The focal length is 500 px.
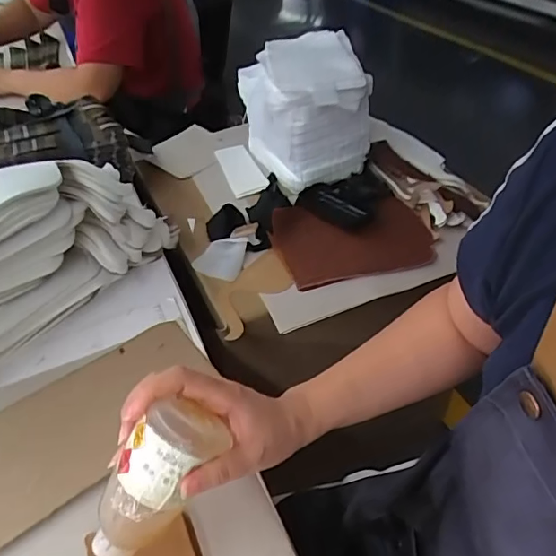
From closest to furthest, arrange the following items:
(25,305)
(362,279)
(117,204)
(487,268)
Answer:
(487,268) → (25,305) → (117,204) → (362,279)

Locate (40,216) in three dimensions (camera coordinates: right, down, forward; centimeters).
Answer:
(-24.0, -6.2, 51.1)

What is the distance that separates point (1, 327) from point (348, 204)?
46.9cm

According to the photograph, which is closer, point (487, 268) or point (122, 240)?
point (487, 268)

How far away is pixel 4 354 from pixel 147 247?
0.680 feet

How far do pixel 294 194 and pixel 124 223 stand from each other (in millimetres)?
292

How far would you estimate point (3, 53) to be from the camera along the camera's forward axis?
1198mm

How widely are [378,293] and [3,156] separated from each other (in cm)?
53.4

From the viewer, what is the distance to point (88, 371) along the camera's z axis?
0.53 m

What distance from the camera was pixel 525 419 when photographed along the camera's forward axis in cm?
26.3

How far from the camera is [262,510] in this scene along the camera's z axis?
0.41 m

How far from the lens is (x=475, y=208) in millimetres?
699

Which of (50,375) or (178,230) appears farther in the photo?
(178,230)

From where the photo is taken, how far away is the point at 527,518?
25.6 cm

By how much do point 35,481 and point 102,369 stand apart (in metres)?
0.12

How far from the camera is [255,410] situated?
15.03 inches

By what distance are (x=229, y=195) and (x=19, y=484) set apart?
57.3 cm

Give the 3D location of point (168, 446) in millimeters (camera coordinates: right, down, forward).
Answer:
(-72, 110, 330)

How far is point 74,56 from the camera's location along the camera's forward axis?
1.13 metres

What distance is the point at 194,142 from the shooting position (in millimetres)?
977

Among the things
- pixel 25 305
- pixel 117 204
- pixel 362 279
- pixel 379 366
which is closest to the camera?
pixel 379 366

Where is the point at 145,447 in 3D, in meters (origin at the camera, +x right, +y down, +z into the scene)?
(-0.088, 0.112, 0.334)
